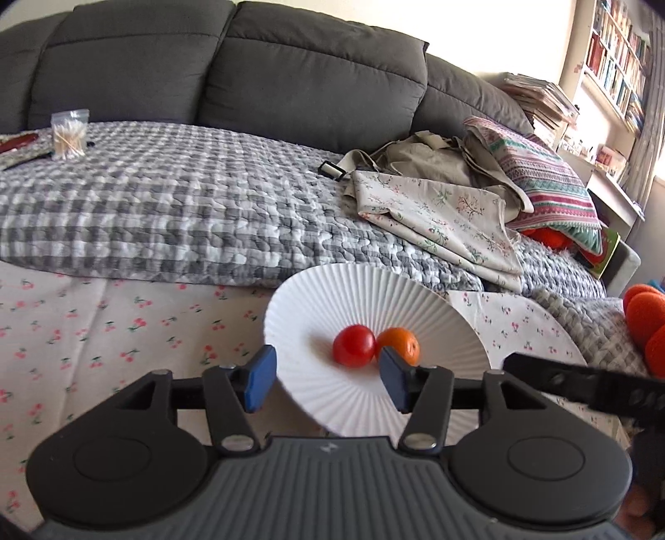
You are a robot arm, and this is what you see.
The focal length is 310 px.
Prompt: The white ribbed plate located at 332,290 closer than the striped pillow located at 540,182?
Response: yes

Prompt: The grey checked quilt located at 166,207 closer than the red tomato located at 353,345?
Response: no

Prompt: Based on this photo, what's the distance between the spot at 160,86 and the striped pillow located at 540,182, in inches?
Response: The real-world distance between the spot at 160,86 and the striped pillow located at 540,182 is approximately 37.0 in.

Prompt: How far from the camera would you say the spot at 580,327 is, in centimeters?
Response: The spot at 580,327 has a depth from the camera of 36.2 cm.

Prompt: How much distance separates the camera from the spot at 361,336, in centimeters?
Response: The spot at 361,336 appears at a camera distance of 25.8 cm.

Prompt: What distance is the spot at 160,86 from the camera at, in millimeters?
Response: Seen from the camera, the spot at 160,86 lies at a depth of 582 mm.

